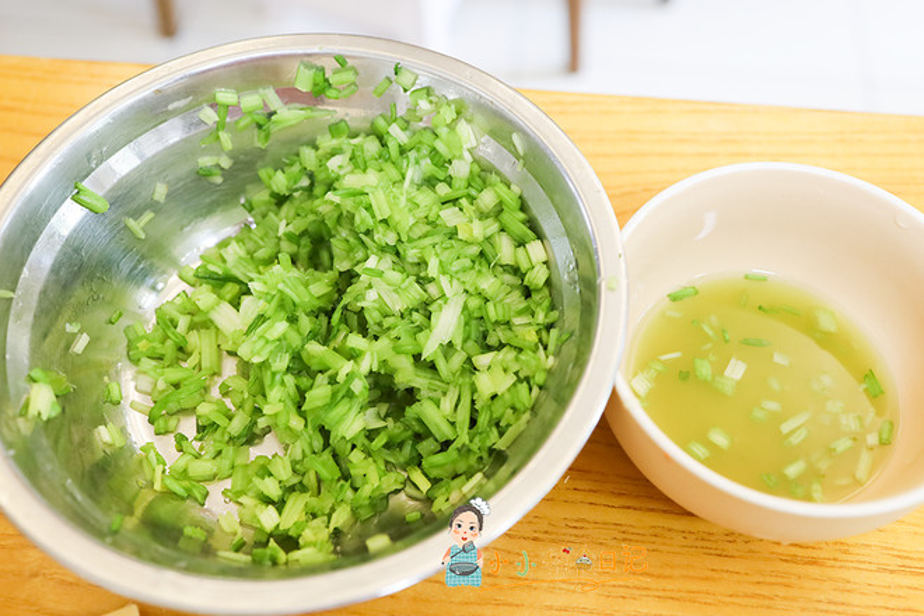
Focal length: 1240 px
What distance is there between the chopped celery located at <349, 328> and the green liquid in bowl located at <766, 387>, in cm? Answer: 15.0 cm
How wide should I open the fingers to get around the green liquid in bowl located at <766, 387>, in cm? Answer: 9.9 cm
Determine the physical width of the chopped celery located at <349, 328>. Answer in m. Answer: 0.179 m
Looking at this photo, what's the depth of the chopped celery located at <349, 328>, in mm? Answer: 443 mm
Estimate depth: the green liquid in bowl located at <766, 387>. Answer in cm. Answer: 44.1 cm
